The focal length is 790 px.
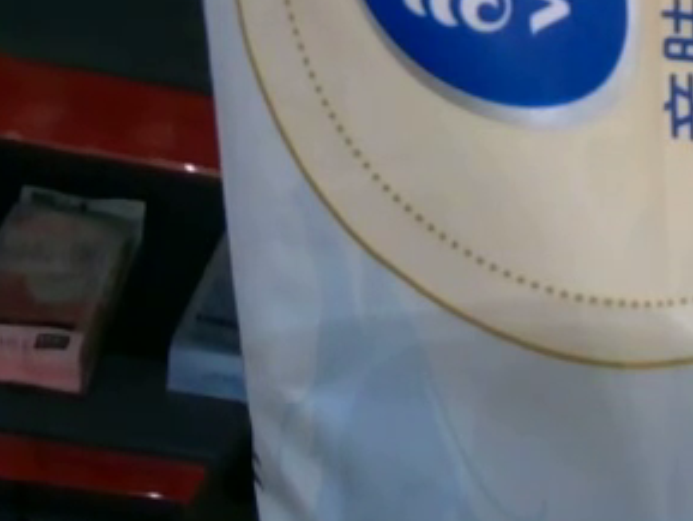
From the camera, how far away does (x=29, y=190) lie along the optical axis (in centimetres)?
83.7

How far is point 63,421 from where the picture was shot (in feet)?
2.406

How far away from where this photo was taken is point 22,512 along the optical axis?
1103 mm

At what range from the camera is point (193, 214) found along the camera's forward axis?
0.865m

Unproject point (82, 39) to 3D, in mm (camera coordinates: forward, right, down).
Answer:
(399, -118, -101)

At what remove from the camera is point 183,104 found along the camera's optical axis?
380 millimetres

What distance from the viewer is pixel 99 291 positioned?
0.775 m

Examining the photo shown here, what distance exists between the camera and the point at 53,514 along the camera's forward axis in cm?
110.1

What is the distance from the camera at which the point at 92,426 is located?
73.0 centimetres

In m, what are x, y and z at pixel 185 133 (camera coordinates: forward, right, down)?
(0.383, -0.070, -0.057)

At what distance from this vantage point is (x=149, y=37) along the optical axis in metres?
0.403

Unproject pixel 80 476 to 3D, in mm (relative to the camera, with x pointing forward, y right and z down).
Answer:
(726, -223, 187)
